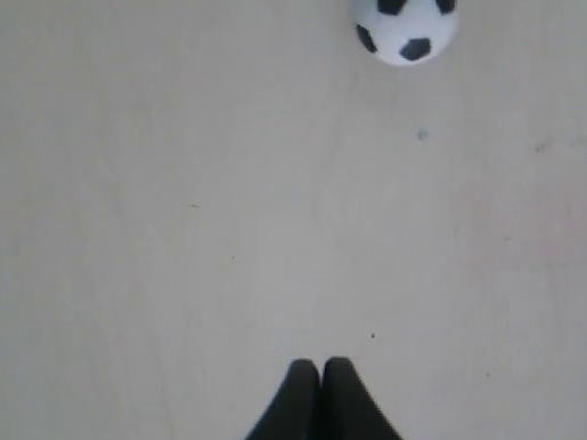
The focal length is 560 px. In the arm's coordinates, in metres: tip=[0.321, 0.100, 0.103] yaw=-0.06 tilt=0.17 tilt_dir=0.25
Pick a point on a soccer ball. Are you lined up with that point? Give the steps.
Soccer ball: at (405, 33)
Going straight down, the gripper lands at: (277, 247)
Offset right in the picture ≈ 0.038 m
Offset up in the picture ≈ 0.079 m
Picture right, in the arm's axes = (cos(yaw), sin(yaw)) = (cos(-0.06), sin(-0.06)) = (0.998, -0.060)
Picture up, in the arm's axes = (-sin(yaw), cos(yaw)) = (0.060, 0.998)
Move = offset right · picture right + offset up · picture up = 0.038 · (0.998, -0.060) + 0.079 · (0.060, 0.998) = (0.043, 0.077) m
New position = tip + move = (0.321, 0.100) + (0.043, 0.077) = (0.364, 0.177) m
Distance to move = √(0.043² + 0.077²) = 0.088 m
Lined up (within 0.02 m)? 0.088 ≥ 0.02, so no
